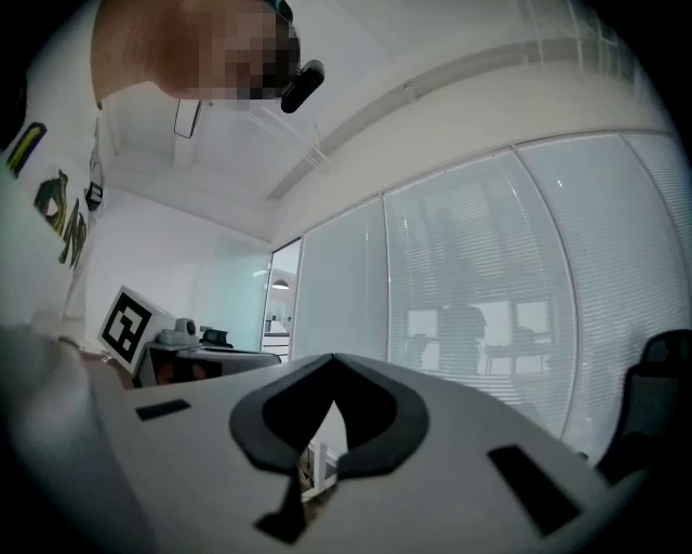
depth reading for the surface at 244,174: 2.17 m
proximity winner the surface at 427,157 vs the surface at 222,333: the surface at 427,157
true distance the surface at 244,174 to the surface at 222,333: 2.42 m
depth reading for the surface at 391,279: 1.11 m
